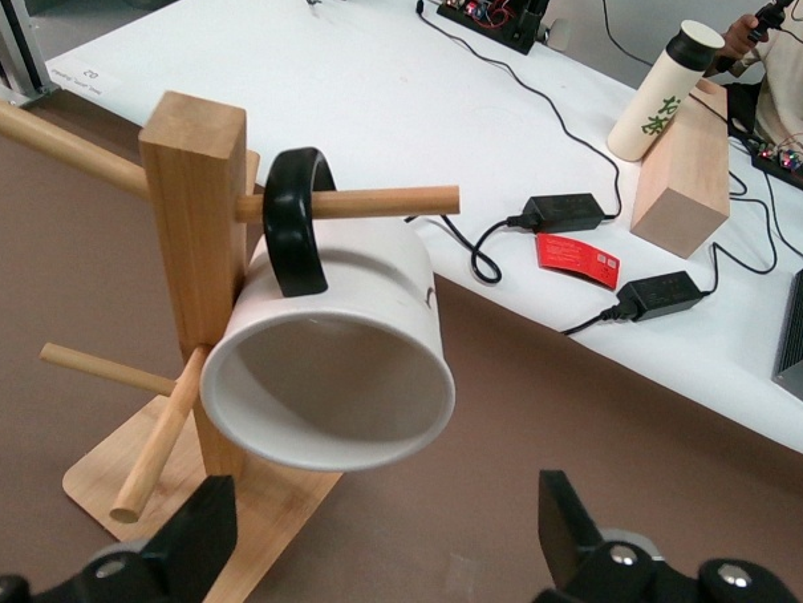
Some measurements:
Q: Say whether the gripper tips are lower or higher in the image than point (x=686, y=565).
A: The gripper tips are higher in the image.
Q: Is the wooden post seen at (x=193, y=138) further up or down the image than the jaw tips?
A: In the image, the wooden post seen at (x=193, y=138) appears further up.
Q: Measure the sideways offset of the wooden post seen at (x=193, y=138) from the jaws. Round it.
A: 6cm to the left, roughly.
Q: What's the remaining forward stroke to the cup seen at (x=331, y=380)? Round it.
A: The cup seen at (x=331, y=380): 8cm.
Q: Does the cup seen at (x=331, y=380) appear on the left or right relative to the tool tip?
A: I'd say left.
